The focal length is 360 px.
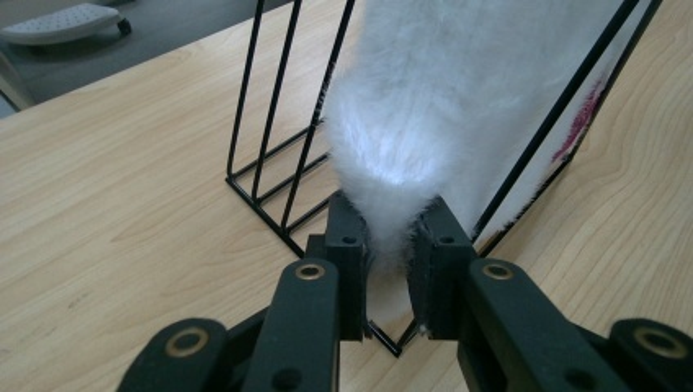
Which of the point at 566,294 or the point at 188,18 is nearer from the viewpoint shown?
the point at 566,294

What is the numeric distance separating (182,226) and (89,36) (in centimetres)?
174.1

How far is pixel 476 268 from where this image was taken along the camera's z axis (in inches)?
2.60

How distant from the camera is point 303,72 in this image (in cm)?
32.8

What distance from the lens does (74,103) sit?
12.04 inches

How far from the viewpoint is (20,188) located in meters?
0.248

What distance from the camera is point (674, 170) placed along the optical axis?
0.249m

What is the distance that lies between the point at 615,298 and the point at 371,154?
0.625 feet

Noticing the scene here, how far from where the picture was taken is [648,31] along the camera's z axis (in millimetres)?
365

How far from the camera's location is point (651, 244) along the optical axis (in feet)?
0.704

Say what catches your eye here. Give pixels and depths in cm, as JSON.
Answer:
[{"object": "hat", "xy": [433, 98], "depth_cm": 9.0}]

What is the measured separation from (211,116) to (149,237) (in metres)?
0.116

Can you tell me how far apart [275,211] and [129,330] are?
0.338 ft

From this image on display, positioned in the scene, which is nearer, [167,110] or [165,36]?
[167,110]

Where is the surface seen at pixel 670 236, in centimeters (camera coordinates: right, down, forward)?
(20.0, 2.5, 21.7)

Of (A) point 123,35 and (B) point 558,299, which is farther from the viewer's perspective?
(A) point 123,35

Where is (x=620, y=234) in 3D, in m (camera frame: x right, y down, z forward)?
(0.170, 0.024, 0.219)

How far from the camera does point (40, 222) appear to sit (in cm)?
23.0
